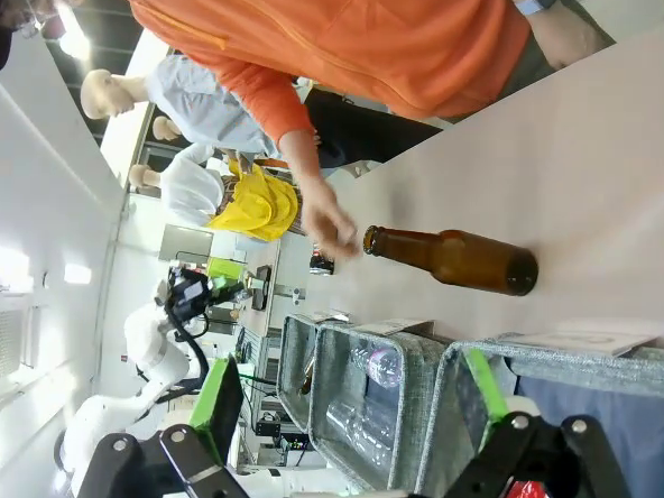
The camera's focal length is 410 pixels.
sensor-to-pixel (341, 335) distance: 0.7 metres.
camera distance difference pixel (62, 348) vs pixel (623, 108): 3.0 metres.
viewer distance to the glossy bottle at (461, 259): 0.4 metres.
